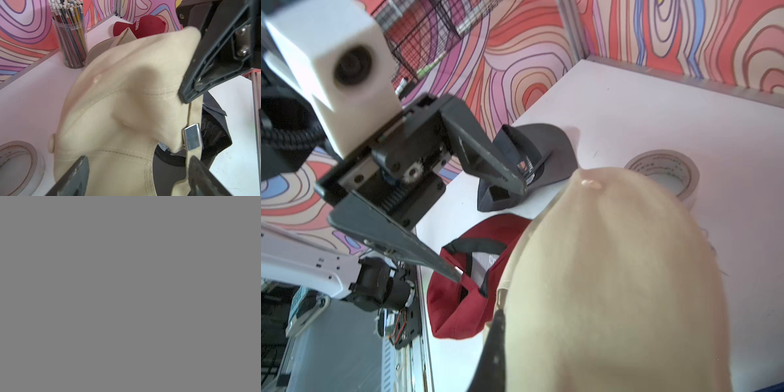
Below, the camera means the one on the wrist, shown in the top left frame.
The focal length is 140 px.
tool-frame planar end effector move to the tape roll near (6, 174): 260 mm to the left and 189 mm down
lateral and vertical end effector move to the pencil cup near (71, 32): 176 mm to the left and 33 mm up
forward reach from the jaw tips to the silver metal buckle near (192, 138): 37 mm
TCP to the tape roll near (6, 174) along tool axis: 113 mm
